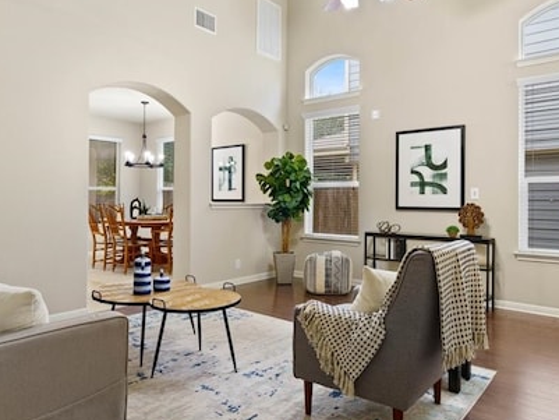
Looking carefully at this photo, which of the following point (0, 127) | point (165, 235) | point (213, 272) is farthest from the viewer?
point (165, 235)

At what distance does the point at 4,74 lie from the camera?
381cm

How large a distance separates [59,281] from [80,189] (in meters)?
0.89

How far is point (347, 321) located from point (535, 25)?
4186 mm

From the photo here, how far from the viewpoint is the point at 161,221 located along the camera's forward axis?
6889 millimetres

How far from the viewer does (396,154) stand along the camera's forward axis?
5.57m

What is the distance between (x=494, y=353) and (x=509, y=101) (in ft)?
8.97

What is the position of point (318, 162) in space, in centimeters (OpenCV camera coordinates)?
(57, -69, 645)

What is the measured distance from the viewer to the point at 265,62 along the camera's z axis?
635cm

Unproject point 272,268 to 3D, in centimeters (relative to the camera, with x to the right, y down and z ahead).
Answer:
(-10, 86, 661)

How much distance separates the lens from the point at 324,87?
6417mm

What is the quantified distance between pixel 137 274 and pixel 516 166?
3.95m

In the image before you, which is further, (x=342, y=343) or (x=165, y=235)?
(x=165, y=235)

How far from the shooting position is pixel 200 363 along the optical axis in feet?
10.5

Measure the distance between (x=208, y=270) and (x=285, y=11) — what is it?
158 inches

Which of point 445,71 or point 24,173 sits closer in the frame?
point 24,173

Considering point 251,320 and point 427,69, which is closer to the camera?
point 251,320

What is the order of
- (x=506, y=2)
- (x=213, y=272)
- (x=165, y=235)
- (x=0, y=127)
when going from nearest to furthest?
(x=0, y=127) < (x=506, y=2) < (x=213, y=272) < (x=165, y=235)

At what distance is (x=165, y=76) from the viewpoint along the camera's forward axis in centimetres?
503

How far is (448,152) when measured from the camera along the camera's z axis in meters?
5.12

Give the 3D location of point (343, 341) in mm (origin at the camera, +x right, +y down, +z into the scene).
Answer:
(315, 643, 2193)

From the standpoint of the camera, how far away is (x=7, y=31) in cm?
380

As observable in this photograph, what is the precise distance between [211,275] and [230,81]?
2.53 meters
